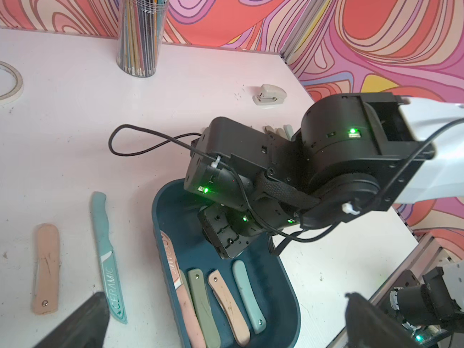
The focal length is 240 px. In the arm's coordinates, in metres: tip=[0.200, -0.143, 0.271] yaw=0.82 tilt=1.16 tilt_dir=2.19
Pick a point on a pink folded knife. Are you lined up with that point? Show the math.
Pink folded knife: pixel (46, 269)
Where the gripper would land if lowered vertically: (134, 344)
Offset right in the image ~ -0.116 m
Offset up in the image ~ 0.066 m
Image right, in the arm's axes = (cos(yaw), sin(yaw)) = (cos(0.82), sin(0.82)) = (0.682, 0.731)
Image up, in the arm's axes = (-sin(yaw), cos(yaw)) = (-0.731, 0.682)
Move = offset right * image right + offset up * image up = -0.116 * (0.682, 0.731) + 0.066 * (-0.731, 0.682) = (-0.127, -0.040) m
Target = tip + move = (0.200, -0.143) + (-0.127, -0.040) = (0.073, -0.183) m
Length of the move = sqrt((-0.127)**2 + (-0.040)**2) = 0.133 m
Lined up (within 0.02 m)? 0.133 >= 0.02, so no
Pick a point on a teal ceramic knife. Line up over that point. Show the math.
Teal ceramic knife: pixel (107, 256)
Where the gripper would land if lowered vertically: (134, 344)
Offset right in the image ~ -0.055 m
Offset up in the image ~ 0.088 m
Image right, in the arm's axes = (cos(yaw), sin(yaw)) = (cos(0.82), sin(0.82)) = (0.682, 0.731)
Image up, in the arm's axes = (-sin(yaw), cos(yaw)) = (-0.731, 0.682)
Move = offset right * image right + offset up * image up = -0.055 * (0.682, 0.731) + 0.088 * (-0.731, 0.682) = (-0.102, 0.020) m
Target = tip + move = (0.200, -0.143) + (-0.102, 0.020) = (0.098, -0.123) m
Length of the move = sqrt((-0.102)**2 + 0.020**2) = 0.104 m
Lined up to begin with (within 0.02 m)? 0.104 >= 0.02, so no
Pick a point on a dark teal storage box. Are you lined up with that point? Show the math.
Dark teal storage box: pixel (289, 293)
Where the gripper would land if lowered vertically: (134, 344)
Offset right in the image ~ 0.183 m
Offset up in the image ~ 0.055 m
Image right, in the arm's axes = (cos(yaw), sin(yaw)) = (cos(0.82), sin(0.82)) = (0.682, 0.731)
Image up, in the arm's axes = (-sin(yaw), cos(yaw)) = (-0.731, 0.682)
Move = offset right * image right + offset up * image up = 0.183 * (0.682, 0.731) + 0.055 * (-0.731, 0.682) = (0.085, 0.171) m
Target = tip + move = (0.200, -0.143) + (0.085, 0.171) = (0.285, 0.028) m
Length of the move = sqrt(0.085**2 + 0.171**2) = 0.191 m
Lined up (within 0.02 m)? 0.191 >= 0.02, so no
